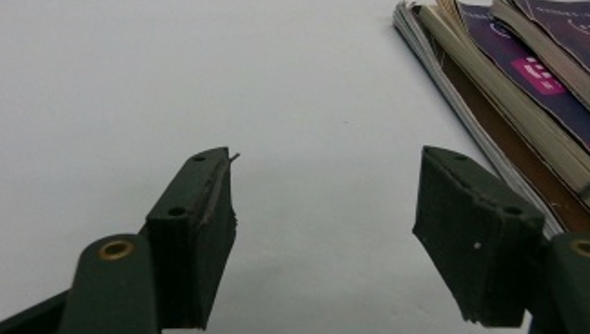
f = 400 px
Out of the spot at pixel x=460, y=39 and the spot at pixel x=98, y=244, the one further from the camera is the spot at pixel x=460, y=39.
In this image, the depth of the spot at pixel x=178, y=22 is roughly 21.7 cm.
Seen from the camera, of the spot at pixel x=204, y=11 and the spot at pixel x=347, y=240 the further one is the spot at pixel x=204, y=11.
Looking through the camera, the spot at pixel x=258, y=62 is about 19.9 cm away.
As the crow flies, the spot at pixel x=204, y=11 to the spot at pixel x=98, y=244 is 19.2 cm.
